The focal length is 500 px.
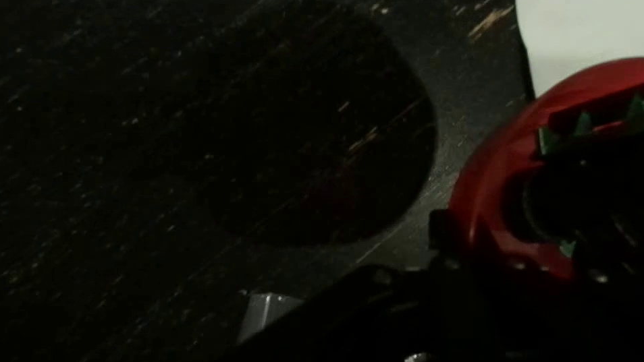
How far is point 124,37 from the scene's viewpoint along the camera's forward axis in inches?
8.75

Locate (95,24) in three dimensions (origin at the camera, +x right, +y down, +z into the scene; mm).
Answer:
(-94, -66, 219)

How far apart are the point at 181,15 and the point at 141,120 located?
0.05 m

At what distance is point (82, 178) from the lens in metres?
0.23

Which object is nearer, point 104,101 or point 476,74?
point 104,101

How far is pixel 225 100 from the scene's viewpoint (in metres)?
0.24

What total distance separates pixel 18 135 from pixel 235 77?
9.2cm

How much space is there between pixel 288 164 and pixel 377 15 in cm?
8.7

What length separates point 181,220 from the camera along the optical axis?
0.24 m

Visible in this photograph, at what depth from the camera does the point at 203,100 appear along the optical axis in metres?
0.24

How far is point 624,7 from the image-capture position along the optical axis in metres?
0.28

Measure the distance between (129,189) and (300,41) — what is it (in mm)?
105

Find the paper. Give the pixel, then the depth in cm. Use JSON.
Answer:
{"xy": [622, 3], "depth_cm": 28.2}

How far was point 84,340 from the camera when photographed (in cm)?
24.4

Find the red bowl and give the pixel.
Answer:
[500, 168]

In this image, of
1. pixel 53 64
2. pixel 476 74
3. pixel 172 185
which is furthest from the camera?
pixel 476 74

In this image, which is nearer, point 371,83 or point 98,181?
point 98,181

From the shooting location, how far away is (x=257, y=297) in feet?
0.85

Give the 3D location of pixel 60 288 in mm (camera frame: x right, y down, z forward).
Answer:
(-118, 49, 236)
